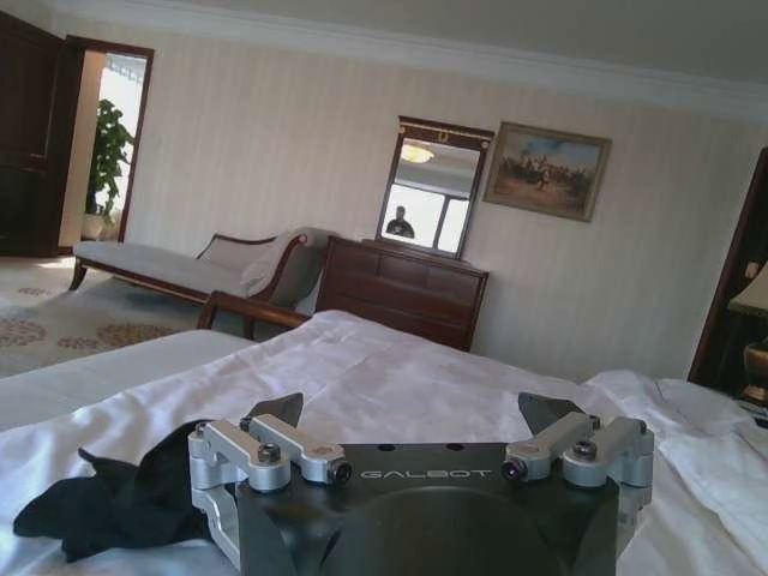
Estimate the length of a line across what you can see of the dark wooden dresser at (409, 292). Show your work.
True size ≈ 110.7 cm
Edges: (324, 272), (477, 309)
Apparent size = √((477 − 324)² + (309 − 272)²) = 157 px
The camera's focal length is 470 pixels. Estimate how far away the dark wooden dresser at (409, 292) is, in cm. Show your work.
Distance from the camera = focal length × true size / apparent size = 470 × 110.7 / 157 = 331.4 cm
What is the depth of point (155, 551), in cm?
45.3
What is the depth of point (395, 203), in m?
3.70
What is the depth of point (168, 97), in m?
4.05
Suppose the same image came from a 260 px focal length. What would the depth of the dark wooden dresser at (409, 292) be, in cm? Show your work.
Distance from the camera = focal length × true size / apparent size = 260 × 110.7 / 157 = 183.3 cm
